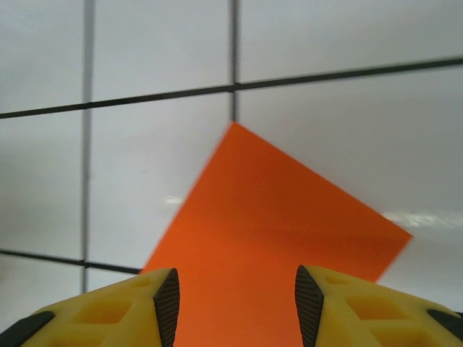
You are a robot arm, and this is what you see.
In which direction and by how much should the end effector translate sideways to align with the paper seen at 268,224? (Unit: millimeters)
Right 15 millimetres

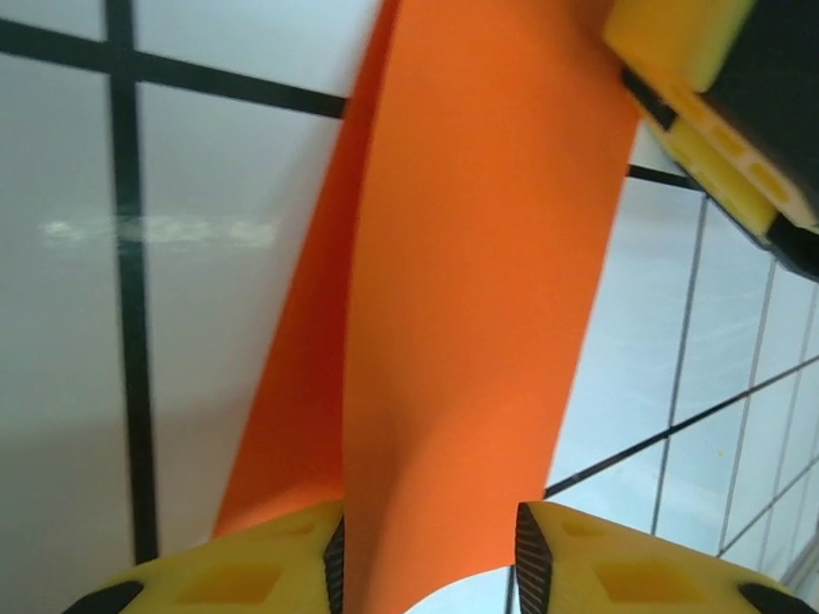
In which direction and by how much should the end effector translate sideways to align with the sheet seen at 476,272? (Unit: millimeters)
Right 9 millimetres

